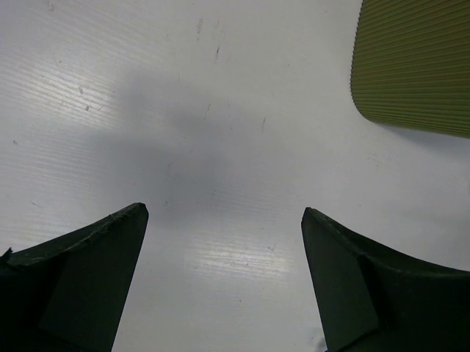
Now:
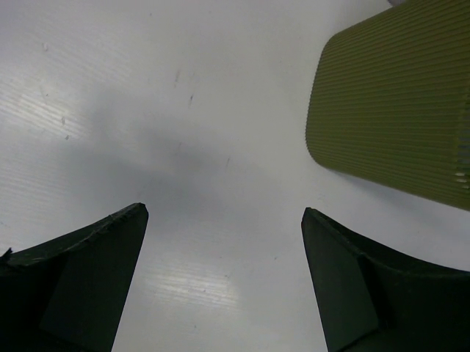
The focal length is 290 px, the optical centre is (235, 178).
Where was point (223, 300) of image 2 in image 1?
[268, 273]
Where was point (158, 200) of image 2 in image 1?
[190, 170]
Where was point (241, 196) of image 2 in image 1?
[281, 160]
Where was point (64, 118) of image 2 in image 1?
[82, 86]
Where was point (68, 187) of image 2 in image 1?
[95, 162]
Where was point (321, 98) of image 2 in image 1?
[369, 38]
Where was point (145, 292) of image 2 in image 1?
[186, 267]
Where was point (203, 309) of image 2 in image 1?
[247, 283]
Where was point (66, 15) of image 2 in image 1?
out of view
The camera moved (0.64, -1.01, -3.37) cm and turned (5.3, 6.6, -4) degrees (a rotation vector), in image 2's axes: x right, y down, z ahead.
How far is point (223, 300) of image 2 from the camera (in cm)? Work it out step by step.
In image 1: (268, 273)
Lens distortion: small
Without the rotation = (268, 273) rotated by (-5.3, -6.6, 4) degrees = (227, 304)
Parallax in x = 227 − 223 = 4 px, too small to triangulate
Estimated depth ≈ 38.5 cm
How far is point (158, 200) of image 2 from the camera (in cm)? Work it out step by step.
In image 1: (190, 170)
Lens distortion: small
Without the rotation = (190, 170) rotated by (-5.3, -6.6, 4) degrees = (155, 193)
Parallax in y = 193 − 200 = -7 px, too small to triangulate
Estimated depth ≈ 32.3 cm
